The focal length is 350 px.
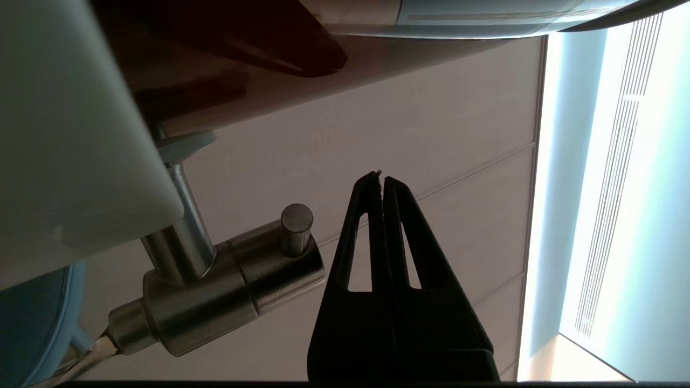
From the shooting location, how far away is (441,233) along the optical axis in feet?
3.285
